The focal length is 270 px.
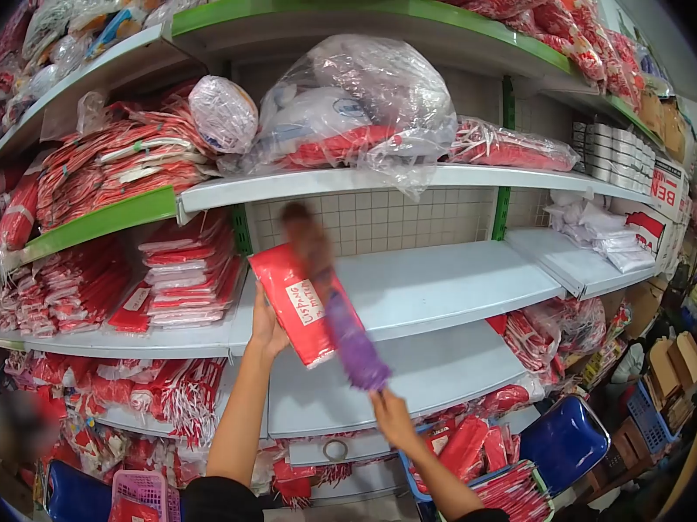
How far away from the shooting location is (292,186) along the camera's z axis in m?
0.358

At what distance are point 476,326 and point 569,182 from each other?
68.1 cm

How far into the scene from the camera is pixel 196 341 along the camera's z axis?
495mm

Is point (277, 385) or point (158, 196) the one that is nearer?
point (158, 196)

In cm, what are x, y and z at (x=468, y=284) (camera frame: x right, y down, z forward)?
(30.6, 6.0, 63.4)

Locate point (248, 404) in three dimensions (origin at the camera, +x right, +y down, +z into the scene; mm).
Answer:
(-148, 216, 339)

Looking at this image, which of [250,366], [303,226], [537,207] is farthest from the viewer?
[537,207]

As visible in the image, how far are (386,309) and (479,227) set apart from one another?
1.837 feet

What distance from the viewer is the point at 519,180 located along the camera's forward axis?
40.6cm

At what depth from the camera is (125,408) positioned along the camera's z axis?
54.8cm

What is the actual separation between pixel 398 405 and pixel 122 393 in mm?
879

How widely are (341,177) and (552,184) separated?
0.442 metres

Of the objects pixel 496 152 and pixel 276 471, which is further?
pixel 276 471

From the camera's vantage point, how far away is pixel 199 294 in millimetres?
501

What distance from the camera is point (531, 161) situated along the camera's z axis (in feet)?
1.528

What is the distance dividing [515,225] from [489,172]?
724 mm

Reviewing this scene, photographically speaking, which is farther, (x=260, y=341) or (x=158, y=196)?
(x=260, y=341)

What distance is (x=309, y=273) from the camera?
464 mm

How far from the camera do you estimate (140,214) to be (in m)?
0.316

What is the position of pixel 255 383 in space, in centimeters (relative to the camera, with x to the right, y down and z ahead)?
(-14.4, 19.2, 37.1)

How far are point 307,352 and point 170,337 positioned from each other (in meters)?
0.328

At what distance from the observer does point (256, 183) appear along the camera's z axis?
344mm

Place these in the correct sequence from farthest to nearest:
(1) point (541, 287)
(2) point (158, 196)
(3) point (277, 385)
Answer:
(3) point (277, 385) → (1) point (541, 287) → (2) point (158, 196)
